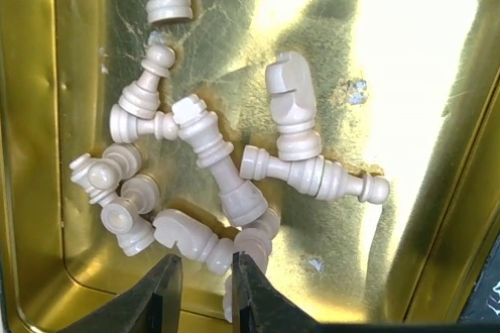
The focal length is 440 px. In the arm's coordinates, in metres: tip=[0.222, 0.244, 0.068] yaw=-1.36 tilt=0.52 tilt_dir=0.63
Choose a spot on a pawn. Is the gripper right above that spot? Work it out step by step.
Pawn: pixel (141, 99)
Going straight down, the gripper lands at: (225, 221)
Offset right in the image ≈ -0.032 m
Offset up in the image ≈ 0.049 m
Image right, in the arm's axes = (cos(yaw), sin(yaw)) = (cos(-1.36), sin(-1.36)) = (0.209, -0.978)
Image up, in the arm's axes = (-sin(yaw), cos(yaw)) = (0.978, 0.209)
Move = offset right × image right + offset up × image up = -0.032 × (0.209, -0.978) + 0.049 × (0.978, 0.209) = (0.041, 0.042) m
New position = tip + move = (0.222, 0.244) + (0.041, 0.042) = (0.263, 0.286) m
Length of the move = √(0.041² + 0.042²) = 0.059 m
Lined up (within 0.02 m)? 0.059 ≥ 0.02, so no
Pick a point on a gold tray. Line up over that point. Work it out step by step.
Gold tray: pixel (444, 46)
Going straight down, the gripper lands at: (225, 221)
Offset right in the image ≈ 0.075 m
Offset up in the image ≈ 0.068 m
Image right, in the arm's axes = (cos(yaw), sin(yaw)) = (cos(-1.36), sin(-1.36)) = (0.209, -0.978)
Image up, in the arm's axes = (-sin(yaw), cos(yaw)) = (0.978, 0.209)
Move = offset right × image right + offset up × image up = 0.075 × (0.209, -0.978) + 0.068 × (0.978, 0.209) = (0.082, -0.059) m
New position = tip + move = (0.222, 0.244) + (0.082, -0.059) = (0.304, 0.185) m
Length of the move = √(0.082² + (-0.059)²) = 0.101 m
Lined up already (within 0.02 m)? 0.101 ≥ 0.02, so no
